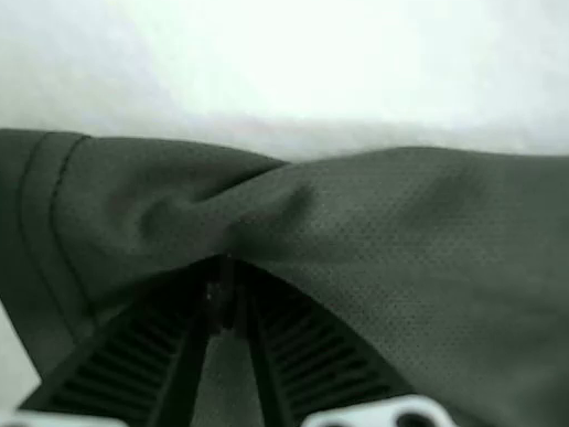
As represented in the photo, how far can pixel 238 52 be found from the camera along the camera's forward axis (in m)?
0.12

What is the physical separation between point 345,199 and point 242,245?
0.091ft

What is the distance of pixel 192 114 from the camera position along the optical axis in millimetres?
124

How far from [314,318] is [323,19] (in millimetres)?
67

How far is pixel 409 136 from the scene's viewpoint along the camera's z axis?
132mm

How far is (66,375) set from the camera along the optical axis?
0.09 metres

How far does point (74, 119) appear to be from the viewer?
0.396 feet

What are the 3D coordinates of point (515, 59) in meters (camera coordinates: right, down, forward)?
(0.056, -0.037, 0.125)

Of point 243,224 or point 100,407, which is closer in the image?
point 100,407

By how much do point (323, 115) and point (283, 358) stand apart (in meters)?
0.06

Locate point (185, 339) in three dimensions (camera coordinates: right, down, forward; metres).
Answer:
(-0.019, 0.024, 0.098)

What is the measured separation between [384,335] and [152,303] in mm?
63

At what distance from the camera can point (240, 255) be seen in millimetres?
126

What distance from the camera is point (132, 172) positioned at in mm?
117

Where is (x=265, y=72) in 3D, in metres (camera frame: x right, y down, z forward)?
(-0.005, -0.034, 0.121)

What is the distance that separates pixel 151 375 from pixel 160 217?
44 mm

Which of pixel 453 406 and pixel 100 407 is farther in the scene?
pixel 453 406

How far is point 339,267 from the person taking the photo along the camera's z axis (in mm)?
128

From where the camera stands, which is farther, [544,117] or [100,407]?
[544,117]

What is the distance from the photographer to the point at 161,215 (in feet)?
0.40
